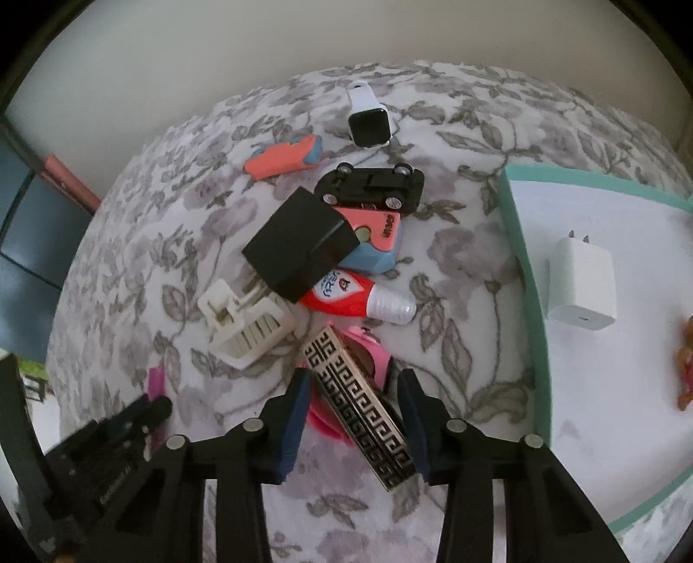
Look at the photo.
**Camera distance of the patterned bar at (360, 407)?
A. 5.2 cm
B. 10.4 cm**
B

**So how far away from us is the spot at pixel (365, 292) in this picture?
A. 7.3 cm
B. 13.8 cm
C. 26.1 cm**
B

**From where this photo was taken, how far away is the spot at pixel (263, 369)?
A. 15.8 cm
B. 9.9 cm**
A

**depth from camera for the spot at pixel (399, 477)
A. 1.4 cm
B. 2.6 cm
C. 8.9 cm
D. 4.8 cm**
C

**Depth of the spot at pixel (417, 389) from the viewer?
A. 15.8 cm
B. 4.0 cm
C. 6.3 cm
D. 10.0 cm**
D

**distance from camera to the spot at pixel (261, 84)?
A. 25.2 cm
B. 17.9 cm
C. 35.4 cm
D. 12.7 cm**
C

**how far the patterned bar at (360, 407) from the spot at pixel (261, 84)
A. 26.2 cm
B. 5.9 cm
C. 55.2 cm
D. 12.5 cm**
C

